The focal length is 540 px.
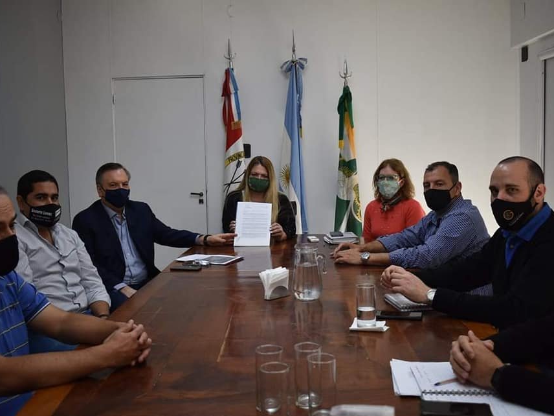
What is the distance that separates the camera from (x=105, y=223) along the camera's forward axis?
3429mm

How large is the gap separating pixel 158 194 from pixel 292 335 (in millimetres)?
4200

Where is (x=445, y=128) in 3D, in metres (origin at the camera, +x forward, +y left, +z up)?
(5.54, -1.72, 0.81)

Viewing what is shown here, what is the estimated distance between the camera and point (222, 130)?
560 cm

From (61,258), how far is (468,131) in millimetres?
4285

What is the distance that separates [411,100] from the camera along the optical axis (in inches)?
218

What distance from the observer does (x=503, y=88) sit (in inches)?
215

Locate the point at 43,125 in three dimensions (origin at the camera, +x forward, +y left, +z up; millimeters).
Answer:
(5081, 2219, 783)

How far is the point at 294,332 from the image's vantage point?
1.79 meters

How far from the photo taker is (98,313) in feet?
9.10

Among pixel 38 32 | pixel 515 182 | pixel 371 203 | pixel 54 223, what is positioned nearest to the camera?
pixel 515 182

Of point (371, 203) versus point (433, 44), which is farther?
point (433, 44)

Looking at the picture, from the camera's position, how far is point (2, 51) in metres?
4.26

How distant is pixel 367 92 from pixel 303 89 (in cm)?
66

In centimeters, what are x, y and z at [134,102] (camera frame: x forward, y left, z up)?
(565, 150, 111)

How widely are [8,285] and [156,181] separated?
4020 millimetres

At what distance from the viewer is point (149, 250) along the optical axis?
12.0 feet

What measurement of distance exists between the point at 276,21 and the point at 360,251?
3.12 meters

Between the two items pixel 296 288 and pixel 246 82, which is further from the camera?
pixel 246 82

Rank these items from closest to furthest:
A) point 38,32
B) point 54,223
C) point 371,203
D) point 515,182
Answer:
point 515,182 < point 54,223 < point 371,203 < point 38,32

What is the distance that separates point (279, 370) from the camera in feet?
4.02

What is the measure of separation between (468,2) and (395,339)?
15.4 feet

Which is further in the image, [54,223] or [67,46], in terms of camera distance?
[67,46]
